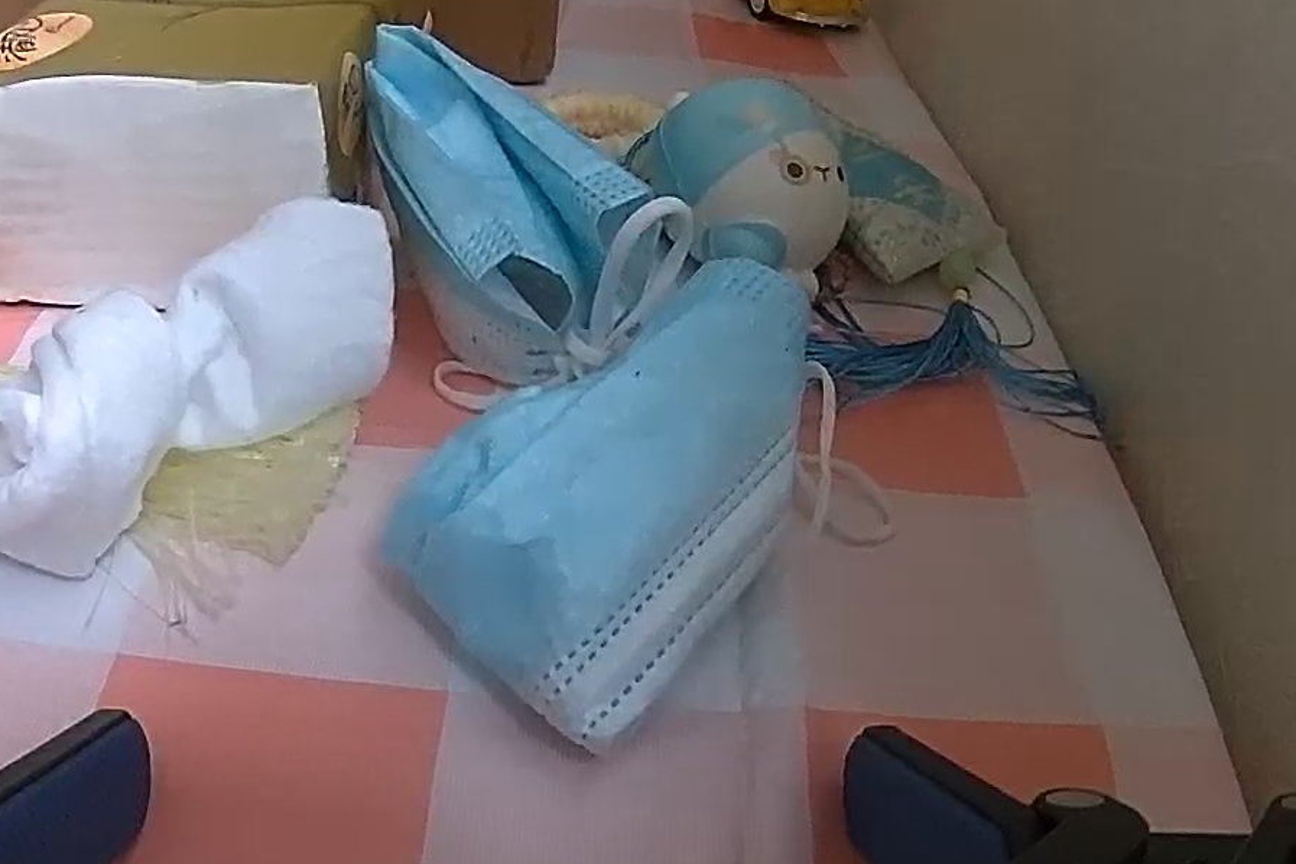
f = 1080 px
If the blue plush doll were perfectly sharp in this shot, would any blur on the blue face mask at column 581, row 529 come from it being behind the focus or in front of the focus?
in front of the focus

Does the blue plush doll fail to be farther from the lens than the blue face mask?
no

